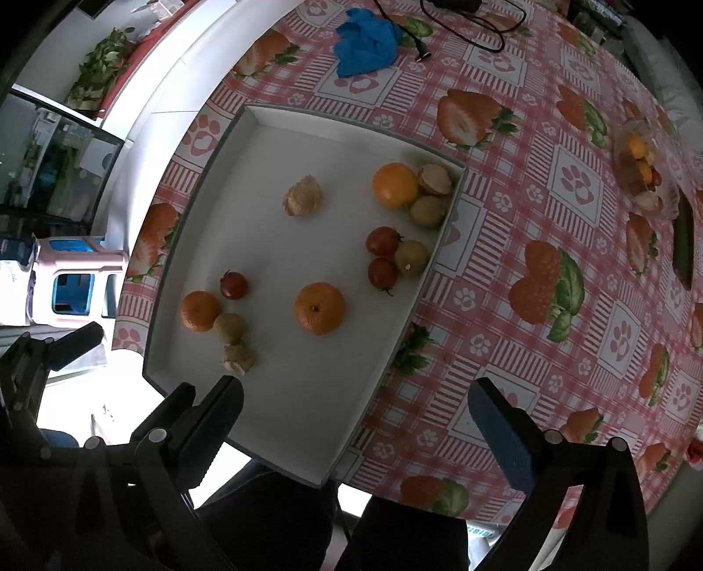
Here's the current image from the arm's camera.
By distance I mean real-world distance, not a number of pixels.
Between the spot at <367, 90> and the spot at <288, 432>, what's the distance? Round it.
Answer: approx 0.34 m
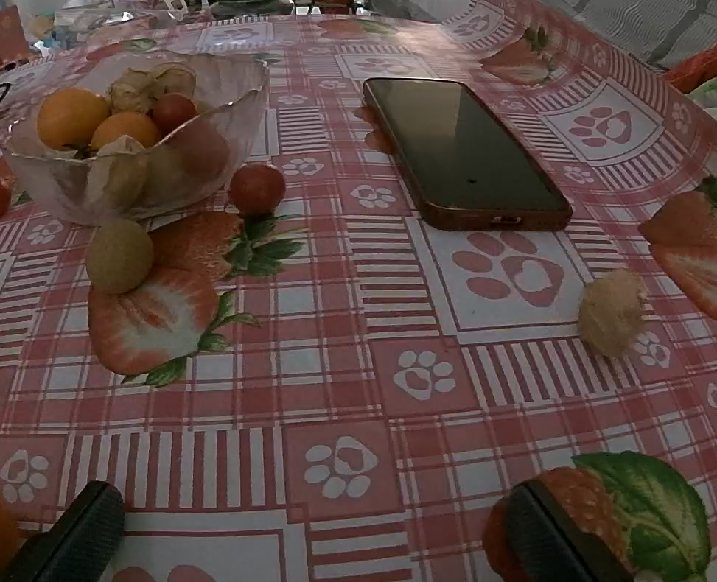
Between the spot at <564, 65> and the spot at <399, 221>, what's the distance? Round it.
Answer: approx 0.25 m
